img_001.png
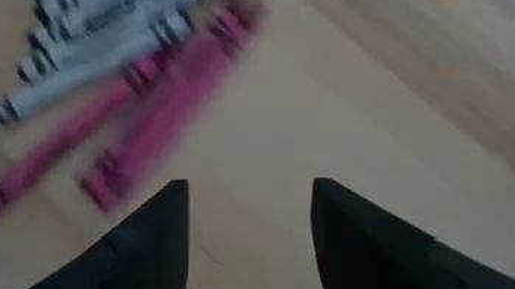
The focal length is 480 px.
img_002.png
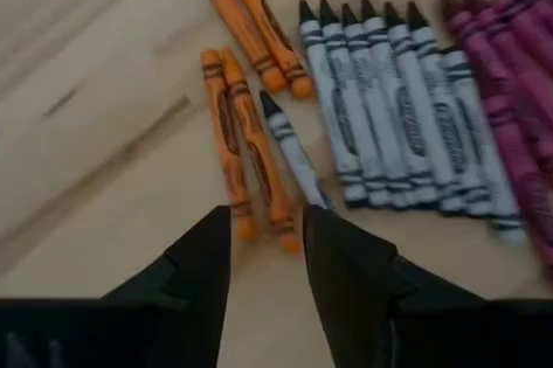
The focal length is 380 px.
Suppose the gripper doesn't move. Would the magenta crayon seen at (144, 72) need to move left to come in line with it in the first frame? Nope.
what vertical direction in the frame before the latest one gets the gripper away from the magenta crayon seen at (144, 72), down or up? Down.
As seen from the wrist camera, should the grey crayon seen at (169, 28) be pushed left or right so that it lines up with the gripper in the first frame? Right.
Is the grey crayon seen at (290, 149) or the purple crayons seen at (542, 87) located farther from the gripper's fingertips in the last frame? The purple crayons.
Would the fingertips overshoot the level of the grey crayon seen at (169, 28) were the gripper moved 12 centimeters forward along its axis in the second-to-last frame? Yep.
